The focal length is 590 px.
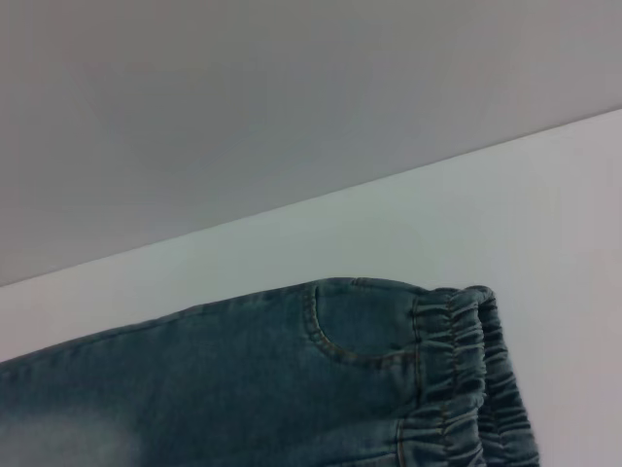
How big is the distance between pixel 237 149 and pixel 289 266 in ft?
0.327

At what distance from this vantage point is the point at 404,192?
1.556 ft

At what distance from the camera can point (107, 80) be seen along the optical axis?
40.4 centimetres

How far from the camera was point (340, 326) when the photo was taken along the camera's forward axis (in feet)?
1.308

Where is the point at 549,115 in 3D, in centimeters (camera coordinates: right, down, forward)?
(17.9, -9.2, 45.9)

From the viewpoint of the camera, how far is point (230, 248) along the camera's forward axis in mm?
504

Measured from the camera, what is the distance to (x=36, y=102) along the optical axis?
0.414 metres

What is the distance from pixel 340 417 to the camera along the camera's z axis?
35.6cm

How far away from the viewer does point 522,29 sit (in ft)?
1.317

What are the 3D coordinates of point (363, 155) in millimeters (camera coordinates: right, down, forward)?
(37, -64, 474)

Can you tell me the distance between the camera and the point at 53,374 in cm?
47.1

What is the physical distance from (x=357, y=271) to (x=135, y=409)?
0.185 metres

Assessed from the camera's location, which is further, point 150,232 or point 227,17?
point 150,232

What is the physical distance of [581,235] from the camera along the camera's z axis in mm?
388

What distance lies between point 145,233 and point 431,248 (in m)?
0.261

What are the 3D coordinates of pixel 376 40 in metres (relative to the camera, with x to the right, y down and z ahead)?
(0.040, -0.130, 0.397)

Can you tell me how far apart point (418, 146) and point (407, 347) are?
179 mm

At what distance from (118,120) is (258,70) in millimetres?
111

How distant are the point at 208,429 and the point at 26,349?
0.218 meters

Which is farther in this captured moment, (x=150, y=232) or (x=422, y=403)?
(x=150, y=232)

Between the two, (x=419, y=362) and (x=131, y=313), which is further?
(x=131, y=313)
